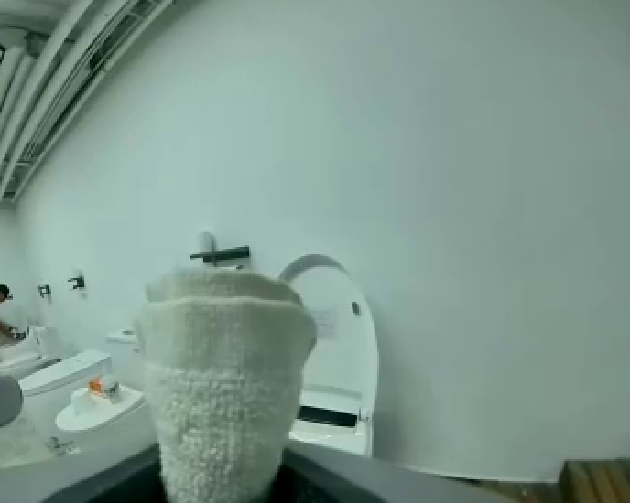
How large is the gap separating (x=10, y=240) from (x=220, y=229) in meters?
3.970

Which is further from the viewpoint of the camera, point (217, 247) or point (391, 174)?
point (217, 247)

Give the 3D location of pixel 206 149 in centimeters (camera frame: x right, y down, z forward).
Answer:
(-48.9, -50.9, 125.3)

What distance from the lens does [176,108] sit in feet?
4.290

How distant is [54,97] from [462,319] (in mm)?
2810

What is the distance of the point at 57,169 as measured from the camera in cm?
192.1

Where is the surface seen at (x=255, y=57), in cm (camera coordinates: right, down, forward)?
(-20.2, -85.9, 112.8)

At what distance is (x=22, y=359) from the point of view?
57.45 inches

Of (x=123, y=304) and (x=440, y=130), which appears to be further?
(x=123, y=304)

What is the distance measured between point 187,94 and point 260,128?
0.522 meters

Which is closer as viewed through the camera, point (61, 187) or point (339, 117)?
point (339, 117)

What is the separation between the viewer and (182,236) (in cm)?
133.9

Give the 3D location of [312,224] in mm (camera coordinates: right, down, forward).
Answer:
(-9, -104, 1086)

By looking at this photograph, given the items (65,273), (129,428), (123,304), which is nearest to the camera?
(129,428)

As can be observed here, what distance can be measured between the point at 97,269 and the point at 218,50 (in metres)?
1.726

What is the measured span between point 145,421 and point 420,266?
1357 mm

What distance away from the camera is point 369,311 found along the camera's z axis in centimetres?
87.4

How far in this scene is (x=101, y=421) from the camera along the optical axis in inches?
30.87

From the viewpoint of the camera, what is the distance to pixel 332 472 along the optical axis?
0.069 m

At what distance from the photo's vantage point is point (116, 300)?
64.08 inches

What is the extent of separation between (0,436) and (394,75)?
10.633 feet

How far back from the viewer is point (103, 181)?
1.602 metres

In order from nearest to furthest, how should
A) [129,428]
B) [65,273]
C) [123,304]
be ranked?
[129,428]
[123,304]
[65,273]
